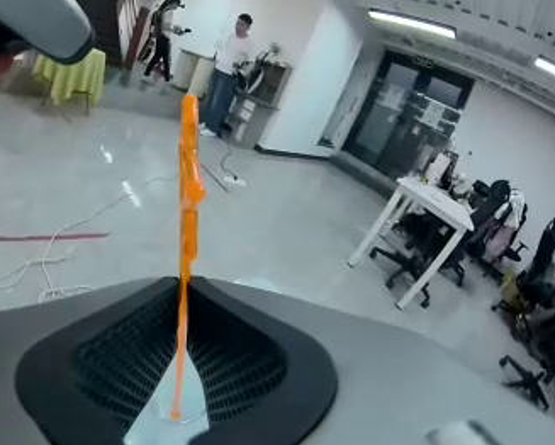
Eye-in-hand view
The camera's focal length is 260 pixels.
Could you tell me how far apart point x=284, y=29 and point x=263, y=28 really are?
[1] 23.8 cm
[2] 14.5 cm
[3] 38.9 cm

[3]

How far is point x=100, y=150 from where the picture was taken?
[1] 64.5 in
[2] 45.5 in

[1]

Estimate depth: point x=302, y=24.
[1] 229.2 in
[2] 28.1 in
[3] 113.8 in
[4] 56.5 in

[3]

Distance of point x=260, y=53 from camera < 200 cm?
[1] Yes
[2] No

[2]

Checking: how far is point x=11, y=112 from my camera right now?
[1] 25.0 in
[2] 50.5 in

[2]

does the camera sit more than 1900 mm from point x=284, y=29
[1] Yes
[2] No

[1]

